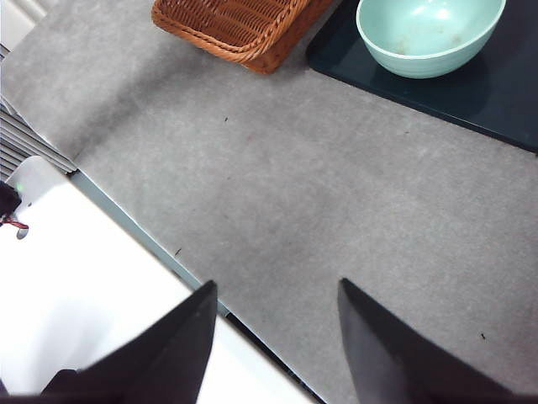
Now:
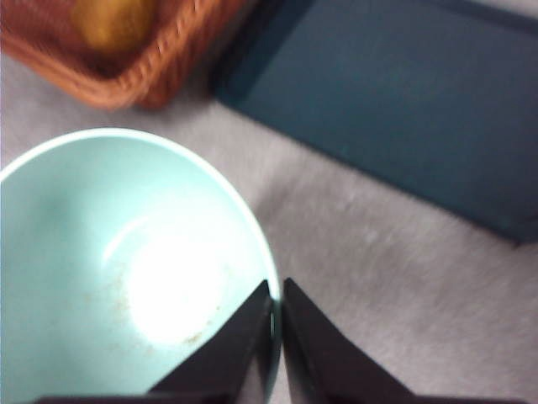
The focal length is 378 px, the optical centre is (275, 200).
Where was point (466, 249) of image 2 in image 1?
[497, 159]
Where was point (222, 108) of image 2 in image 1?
[314, 73]
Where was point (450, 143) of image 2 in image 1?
[488, 87]
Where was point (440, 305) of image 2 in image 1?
[473, 197]
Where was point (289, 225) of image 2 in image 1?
[360, 146]
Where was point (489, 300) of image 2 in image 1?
[512, 193]
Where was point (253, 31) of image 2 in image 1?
[340, 20]
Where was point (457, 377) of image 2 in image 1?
[483, 244]
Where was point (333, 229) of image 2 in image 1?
[393, 148]
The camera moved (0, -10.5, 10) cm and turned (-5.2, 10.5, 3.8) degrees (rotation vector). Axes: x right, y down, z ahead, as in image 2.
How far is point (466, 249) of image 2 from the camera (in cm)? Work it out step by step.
Match in image 1: (497, 159)
Lens distortion: small
With the camera's turn undone = (497, 159) rotated by (5.2, -10.5, -3.8) degrees = (411, 117)
Disparity in y = 117 - 249 = -132 px
Pixels from centre = 117 - 200 = -83 px
Depth = (focal length · move down - pixels from centre · move ahead) / disparity = (378 · (-10.5) - (-83) · 10) / (-132) = (-3969 - (-830)) / (-132) = -3139 / (-132) = 23.8 cm
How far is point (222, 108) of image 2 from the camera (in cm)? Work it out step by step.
Match in image 1: (314, 73)
Lens distortion: small
With the camera's turn undone = (314, 73) rotated by (5.2, -10.5, -3.8) degrees = (235, 33)
Disparity in y = 33 - 108 = -75 px
Pixels from centre = 33 - 200 = -167 px
Depth = (focal length · move down - pixels from centre · move ahead) / disparity = (378 · (-10.5) - (-167) · 10) / (-75) = (-3969 - (-1670)) / (-75) = -2299 / (-75) = 30.7 cm
